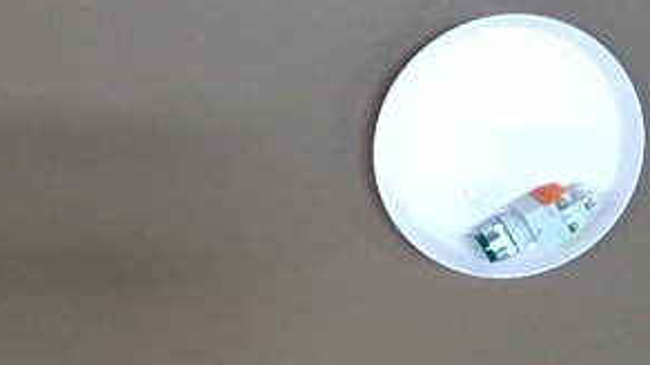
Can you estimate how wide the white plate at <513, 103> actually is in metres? 0.187
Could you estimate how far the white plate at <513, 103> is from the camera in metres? 0.601
